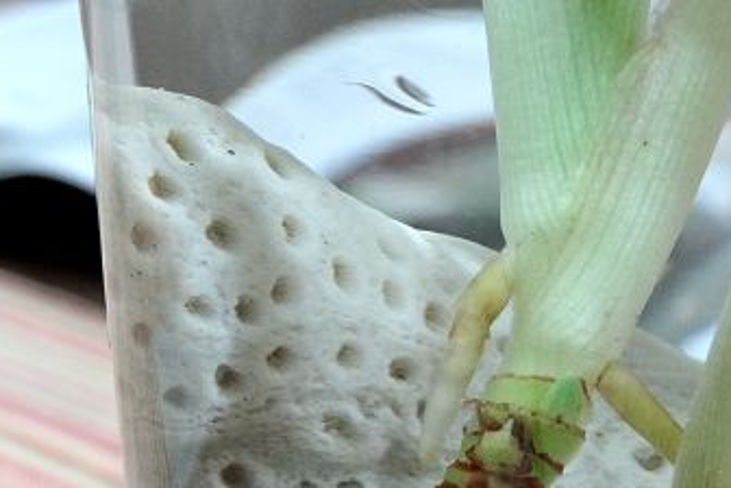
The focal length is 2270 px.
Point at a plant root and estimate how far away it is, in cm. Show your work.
Pixel: (464, 349)
Edge pixels: (420, 460), (503, 253)
Apparent span = sqrt((503 - 420)**2 + (460 - 253)**2) = 223 px
Physical span ~ 1.8 cm
Depth = focal length * physical span / apparent span = 2270 * 1.8 / 223 = 18.3 cm
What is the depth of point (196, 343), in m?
0.20
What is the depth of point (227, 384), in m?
0.20
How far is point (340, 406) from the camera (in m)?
0.20
